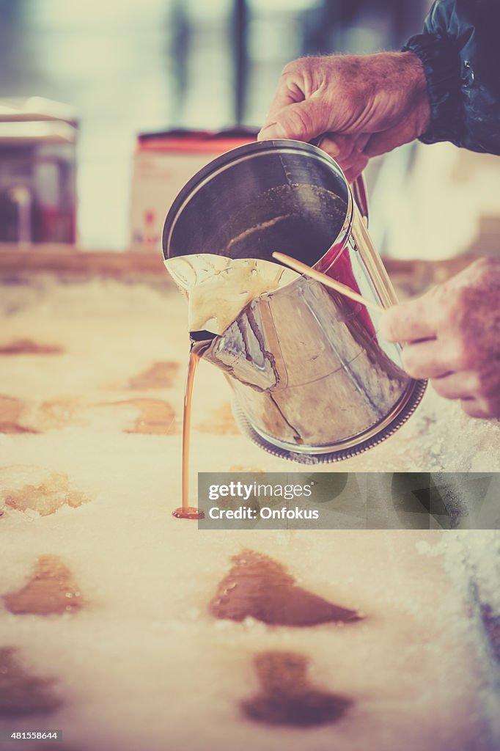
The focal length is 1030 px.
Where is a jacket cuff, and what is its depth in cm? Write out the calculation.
Pixel: (440, 85)
Edges: (433, 34), (449, 141)
Size in pixels = √((449 - 433)² + (141 - 34)²) = 108 px
Real size ≈ 7.1 cm
Distance = focal length × real size / size in pixels = 1030 × 7.1 / 108 = 67.7 cm
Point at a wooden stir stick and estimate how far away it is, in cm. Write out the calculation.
Pixel: (326, 280)
Edges: (274, 253), (383, 310)
Size in pixels = √((383 - 274)² + (310 - 253)²) = 123 px
Real size ≈ 6.2 cm
Distance = focal length × real size / size in pixels = 1030 × 6.2 / 123 = 51.9 cm
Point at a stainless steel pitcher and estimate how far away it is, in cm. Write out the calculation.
Pixel: (298, 323)
Edges: (246, 145), (347, 456)
Size in pixels = √((347 - 246)² + (456 - 145)²) = 327 px
Real size ≈ 18.2 cm
Distance = focal length × real size / size in pixels = 1030 × 18.2 / 327 = 57.3 cm
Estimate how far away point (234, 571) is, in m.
0.537
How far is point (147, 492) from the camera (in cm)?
61.8
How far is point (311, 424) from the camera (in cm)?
57.5
